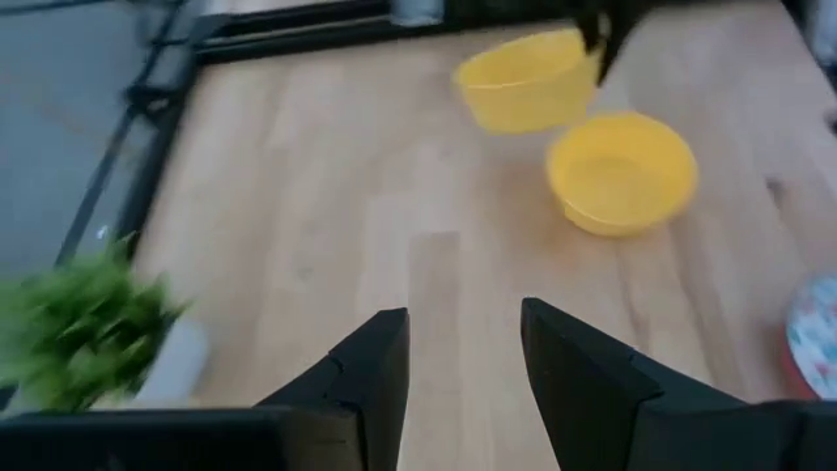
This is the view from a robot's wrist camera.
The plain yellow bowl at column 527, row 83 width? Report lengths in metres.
Close to 0.10 m.

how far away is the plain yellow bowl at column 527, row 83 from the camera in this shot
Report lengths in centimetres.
About 30 cm from the camera.

